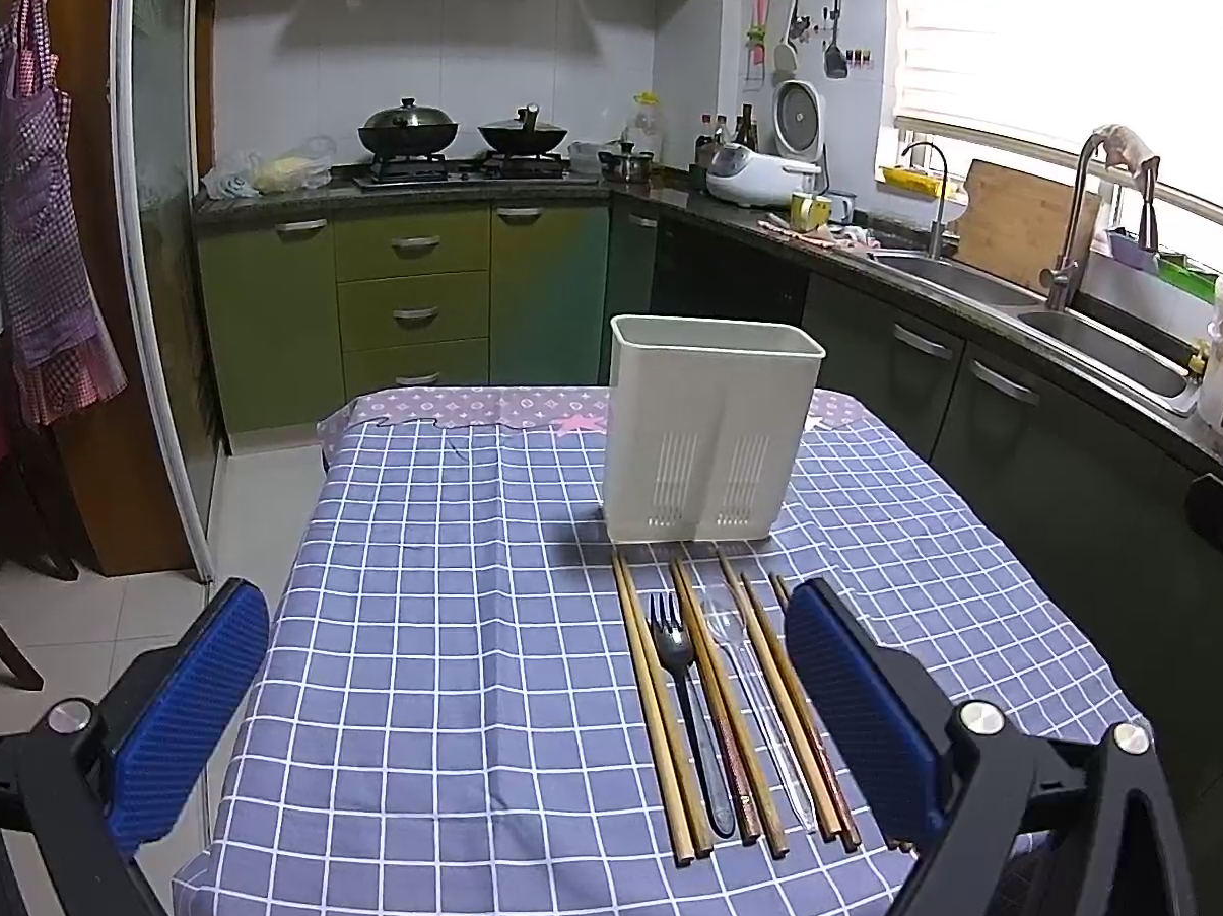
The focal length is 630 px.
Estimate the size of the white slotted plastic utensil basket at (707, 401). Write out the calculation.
True span ≈ 16.6 cm
Edges: (707, 540), (718, 319)
Span in the image = √((718 - 707)² + (540 - 319)²) = 221 px
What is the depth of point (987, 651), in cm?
33.2
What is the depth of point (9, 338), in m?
0.978
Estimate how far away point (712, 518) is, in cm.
44.8
